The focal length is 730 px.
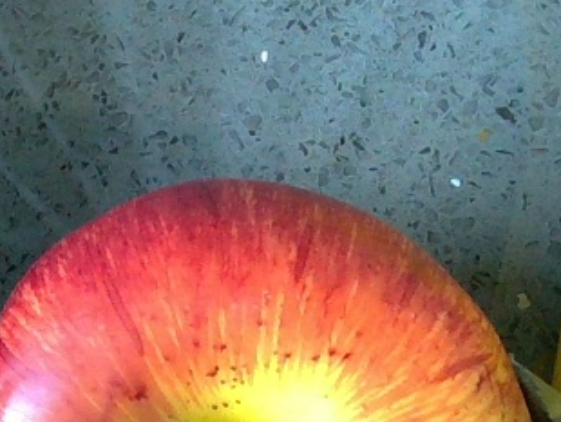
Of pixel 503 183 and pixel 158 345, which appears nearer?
pixel 158 345

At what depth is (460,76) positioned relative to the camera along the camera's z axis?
157 millimetres

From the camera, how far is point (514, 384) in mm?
81

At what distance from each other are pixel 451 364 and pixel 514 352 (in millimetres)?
72

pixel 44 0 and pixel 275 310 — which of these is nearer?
pixel 275 310

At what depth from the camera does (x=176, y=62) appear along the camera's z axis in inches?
6.00

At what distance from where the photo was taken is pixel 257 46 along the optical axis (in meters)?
0.15

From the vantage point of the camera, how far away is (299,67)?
155 millimetres

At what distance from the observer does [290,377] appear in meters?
0.07

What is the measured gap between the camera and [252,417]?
7.2 centimetres

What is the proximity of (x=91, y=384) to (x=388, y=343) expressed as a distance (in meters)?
0.03

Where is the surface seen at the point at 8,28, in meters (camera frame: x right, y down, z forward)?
(-0.059, -0.040, 0.152)

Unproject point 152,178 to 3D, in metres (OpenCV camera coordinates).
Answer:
(-0.026, -0.007, 0.145)

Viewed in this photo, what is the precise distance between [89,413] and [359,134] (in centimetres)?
9.6

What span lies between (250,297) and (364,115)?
8.7cm

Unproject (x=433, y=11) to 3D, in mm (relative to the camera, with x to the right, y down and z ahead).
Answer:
(31, -42, 160)

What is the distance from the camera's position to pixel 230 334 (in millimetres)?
72

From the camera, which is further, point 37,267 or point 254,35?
point 254,35

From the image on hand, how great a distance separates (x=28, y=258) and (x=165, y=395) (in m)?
0.08

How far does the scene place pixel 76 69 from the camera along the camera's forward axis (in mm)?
150
